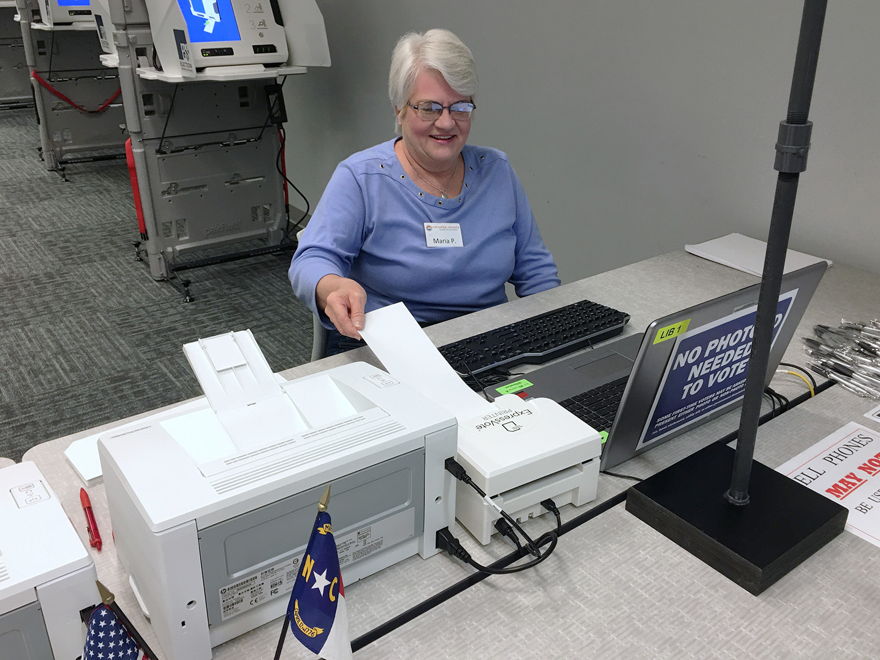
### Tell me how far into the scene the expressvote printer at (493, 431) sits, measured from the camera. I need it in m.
1.43 metres

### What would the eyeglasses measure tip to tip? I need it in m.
0.12 metres

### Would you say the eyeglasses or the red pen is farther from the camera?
the eyeglasses

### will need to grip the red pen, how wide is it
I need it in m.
0.01 metres

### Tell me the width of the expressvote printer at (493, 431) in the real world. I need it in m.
0.19 metres

